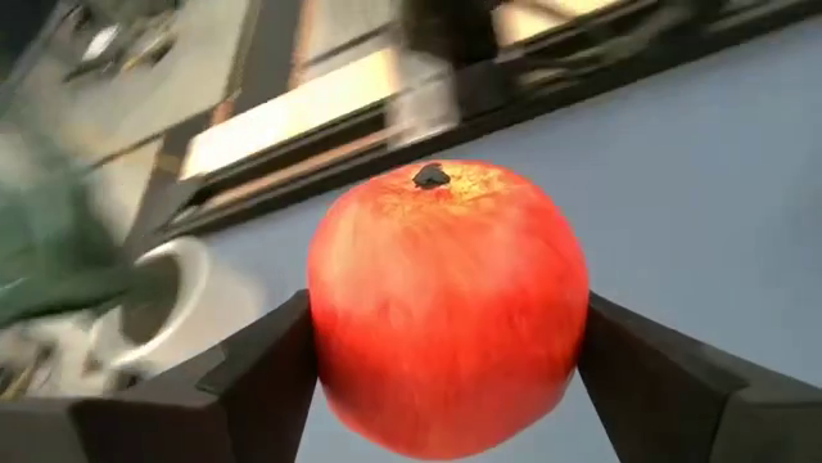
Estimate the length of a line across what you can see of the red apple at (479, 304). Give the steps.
Physical span ≈ 5.8 cm
Opposite edges: (314, 326), (588, 291)
Span in pixels = sqrt((588 - 314)^2 + (326 - 291)^2) = 276 px
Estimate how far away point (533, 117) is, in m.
0.340
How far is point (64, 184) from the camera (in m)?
0.219
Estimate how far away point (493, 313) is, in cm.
7.7
